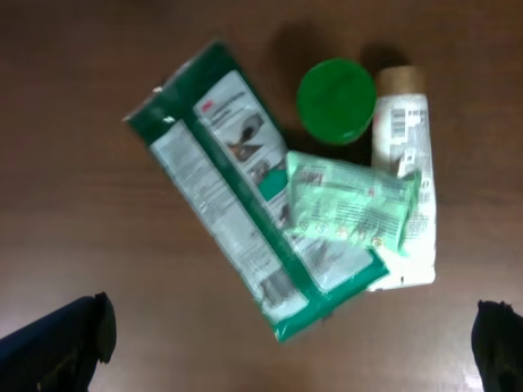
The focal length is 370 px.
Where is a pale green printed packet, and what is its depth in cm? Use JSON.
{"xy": [351, 203], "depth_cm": 33.3}
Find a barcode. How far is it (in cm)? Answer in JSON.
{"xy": [278, 289], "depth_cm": 38.8}
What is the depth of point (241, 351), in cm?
41.4
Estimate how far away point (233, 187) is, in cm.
39.3
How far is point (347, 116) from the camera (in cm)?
30.3
